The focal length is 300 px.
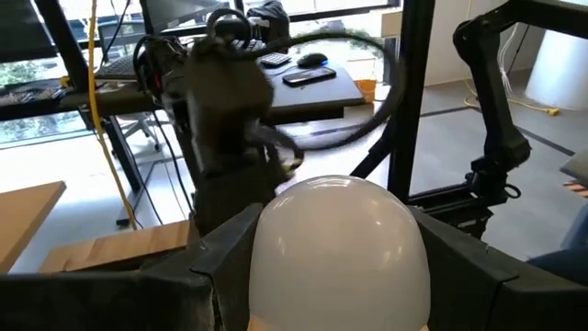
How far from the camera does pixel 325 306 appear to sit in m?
0.077

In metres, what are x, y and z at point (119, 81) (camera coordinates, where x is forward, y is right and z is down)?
(0.557, -0.334, -0.165)

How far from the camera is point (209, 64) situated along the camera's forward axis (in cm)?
20.9

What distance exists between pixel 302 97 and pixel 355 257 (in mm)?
509

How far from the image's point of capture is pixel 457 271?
0.242 ft

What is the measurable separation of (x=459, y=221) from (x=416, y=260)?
0.606 m

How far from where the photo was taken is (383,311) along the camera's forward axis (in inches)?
3.01

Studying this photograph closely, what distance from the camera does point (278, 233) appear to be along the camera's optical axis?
0.282ft

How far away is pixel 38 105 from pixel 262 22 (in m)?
0.800

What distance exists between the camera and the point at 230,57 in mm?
212

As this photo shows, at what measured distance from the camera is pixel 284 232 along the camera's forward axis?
85 mm

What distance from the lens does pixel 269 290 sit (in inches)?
3.22

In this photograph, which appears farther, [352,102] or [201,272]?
[352,102]

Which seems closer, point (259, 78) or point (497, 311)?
point (497, 311)

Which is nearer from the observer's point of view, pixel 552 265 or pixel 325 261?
pixel 325 261

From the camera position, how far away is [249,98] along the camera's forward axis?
21.3 centimetres

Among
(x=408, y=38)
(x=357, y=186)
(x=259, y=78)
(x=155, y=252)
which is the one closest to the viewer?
(x=357, y=186)

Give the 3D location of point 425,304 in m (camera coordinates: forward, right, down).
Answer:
(0.082, 0.036, 0.038)

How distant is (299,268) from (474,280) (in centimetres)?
4.1

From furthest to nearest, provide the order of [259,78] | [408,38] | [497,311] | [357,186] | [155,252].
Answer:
[155,252] → [408,38] → [259,78] → [357,186] → [497,311]

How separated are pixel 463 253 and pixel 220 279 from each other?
0.059 m

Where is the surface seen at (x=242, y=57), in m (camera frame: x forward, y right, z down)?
(0.215, -0.040, -0.080)
